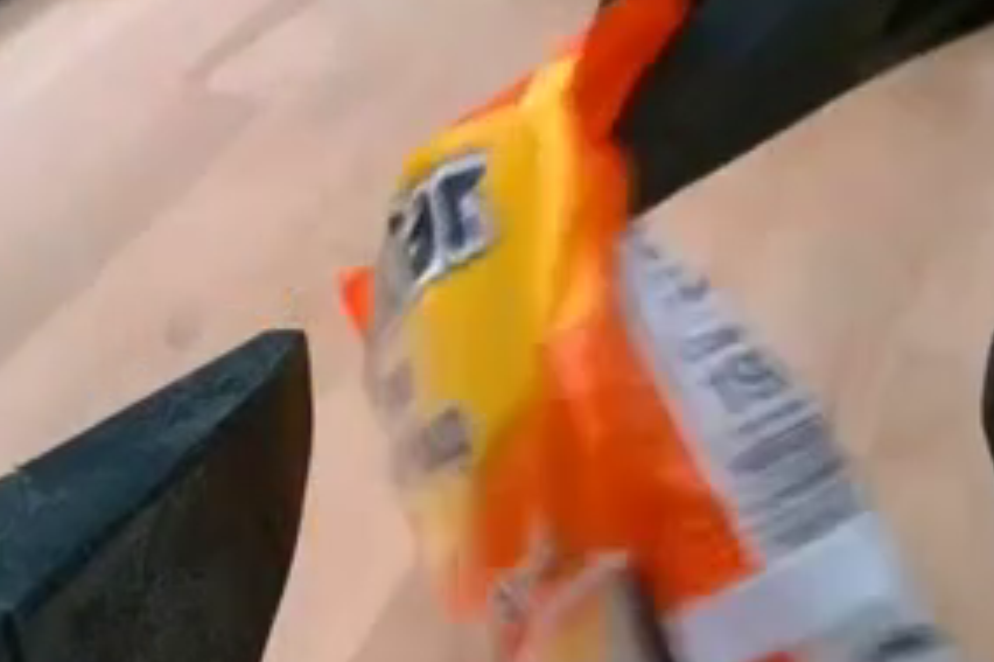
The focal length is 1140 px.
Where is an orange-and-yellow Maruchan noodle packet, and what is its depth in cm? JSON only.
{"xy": [701, 642], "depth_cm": 9.5}
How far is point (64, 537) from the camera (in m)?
0.066
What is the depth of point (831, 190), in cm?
36.4
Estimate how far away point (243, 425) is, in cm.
8.8
